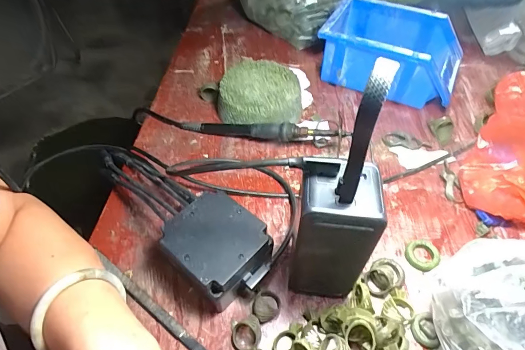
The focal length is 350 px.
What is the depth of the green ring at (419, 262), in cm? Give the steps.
Endpoints: (404, 255), (440, 255)
True size ≈ 3.4 cm
Size in the image = 440 - 404 = 36 px
Depth = focal length × true size / size in the image = 350 × 3.4 / 36 = 33.1 cm
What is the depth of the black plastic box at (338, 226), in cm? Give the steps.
Endpoints: (345, 160), (330, 297)
True size ≈ 10.8 cm
Size in the image = √((345 - 330)² + (297 - 160)²) = 138 px
Depth = focal length × true size / size in the image = 350 × 10.8 / 138 = 27.4 cm
